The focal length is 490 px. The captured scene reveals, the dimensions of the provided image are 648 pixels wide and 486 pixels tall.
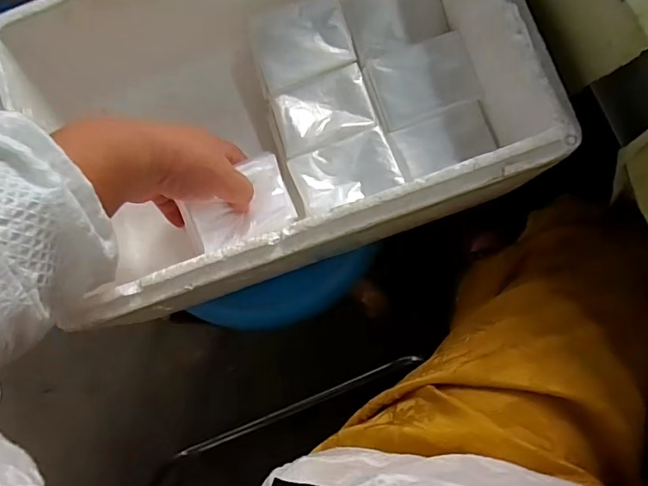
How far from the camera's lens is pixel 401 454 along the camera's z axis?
37.6 cm

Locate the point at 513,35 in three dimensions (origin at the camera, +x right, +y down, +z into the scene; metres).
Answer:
(0.135, -0.148, 0.360)

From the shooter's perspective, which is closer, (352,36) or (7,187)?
(7,187)

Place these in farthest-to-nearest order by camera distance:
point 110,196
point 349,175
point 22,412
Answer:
point 22,412
point 349,175
point 110,196

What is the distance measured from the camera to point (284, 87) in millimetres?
455

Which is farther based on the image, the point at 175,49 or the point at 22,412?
the point at 22,412

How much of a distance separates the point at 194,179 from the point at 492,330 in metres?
0.273

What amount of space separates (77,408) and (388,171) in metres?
0.835

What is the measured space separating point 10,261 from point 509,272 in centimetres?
42.8

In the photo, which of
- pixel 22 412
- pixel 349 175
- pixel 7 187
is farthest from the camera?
pixel 22 412

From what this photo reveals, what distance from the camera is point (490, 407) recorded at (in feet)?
1.257

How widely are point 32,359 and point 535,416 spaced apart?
0.884 metres

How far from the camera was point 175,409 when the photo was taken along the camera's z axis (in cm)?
96.5

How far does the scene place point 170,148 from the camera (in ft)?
1.134

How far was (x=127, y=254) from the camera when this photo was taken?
1.641 feet

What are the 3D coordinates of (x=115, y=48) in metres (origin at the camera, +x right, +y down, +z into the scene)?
(-0.191, -0.178, 0.441)

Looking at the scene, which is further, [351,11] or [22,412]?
[22,412]

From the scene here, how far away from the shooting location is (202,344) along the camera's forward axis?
3.155 ft

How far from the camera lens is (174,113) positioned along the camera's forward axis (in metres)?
0.512

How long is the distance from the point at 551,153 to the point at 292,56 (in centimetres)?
23.5

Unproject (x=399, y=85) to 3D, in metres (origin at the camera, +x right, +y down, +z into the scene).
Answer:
(0.067, -0.142, 0.447)

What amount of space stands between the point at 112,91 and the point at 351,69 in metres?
0.242

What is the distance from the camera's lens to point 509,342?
0.402m
